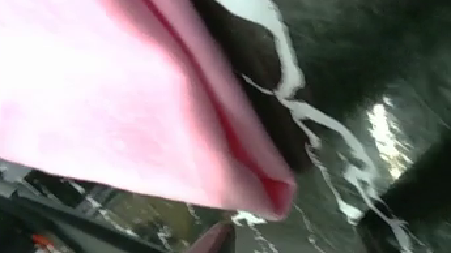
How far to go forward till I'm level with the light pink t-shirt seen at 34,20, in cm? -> Close to 2.8 centimeters.
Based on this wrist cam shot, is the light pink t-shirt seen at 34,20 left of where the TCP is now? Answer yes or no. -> yes
